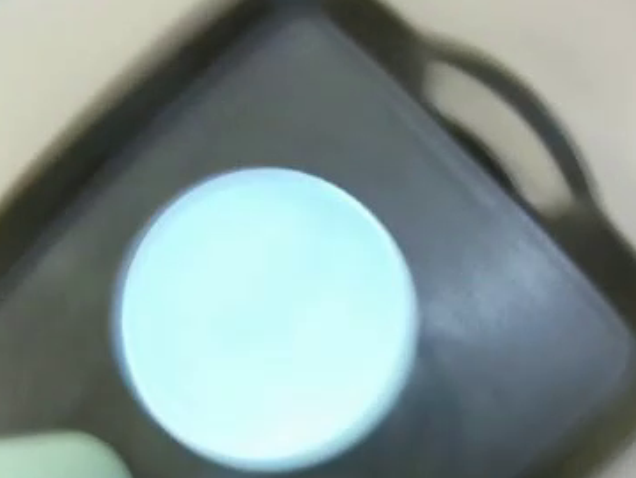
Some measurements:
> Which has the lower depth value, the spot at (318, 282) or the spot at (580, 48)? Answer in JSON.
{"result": "spot at (318, 282)"}
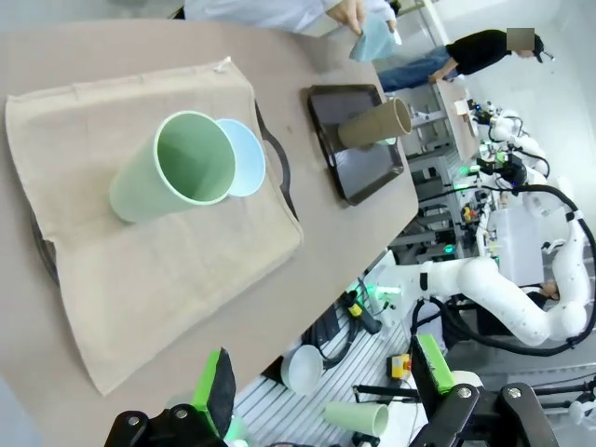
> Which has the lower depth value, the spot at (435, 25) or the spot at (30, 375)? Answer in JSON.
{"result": "spot at (30, 375)"}
